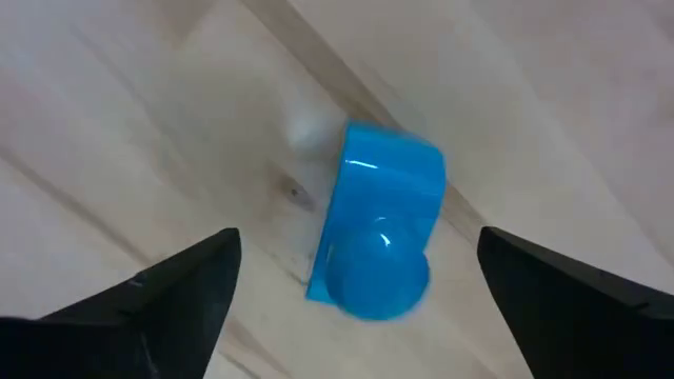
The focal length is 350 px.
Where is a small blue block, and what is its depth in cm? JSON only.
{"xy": [379, 237], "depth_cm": 9.0}
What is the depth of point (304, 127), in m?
0.14
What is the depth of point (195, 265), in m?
0.08
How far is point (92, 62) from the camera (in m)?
0.13
